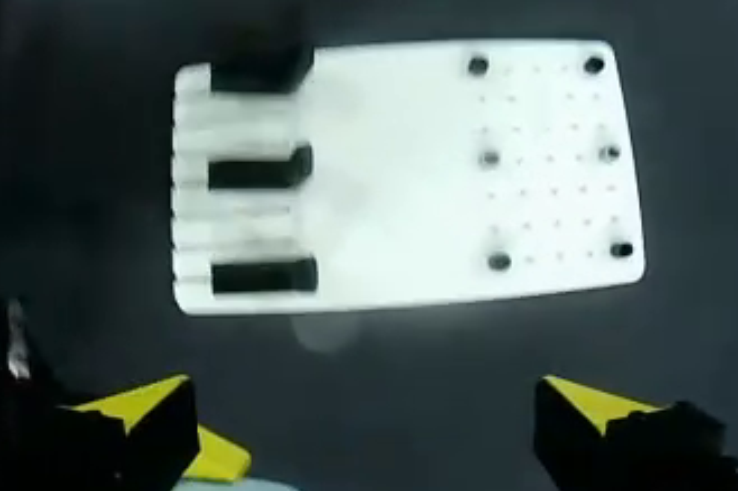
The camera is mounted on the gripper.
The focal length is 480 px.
The board measures 16.4cm across.
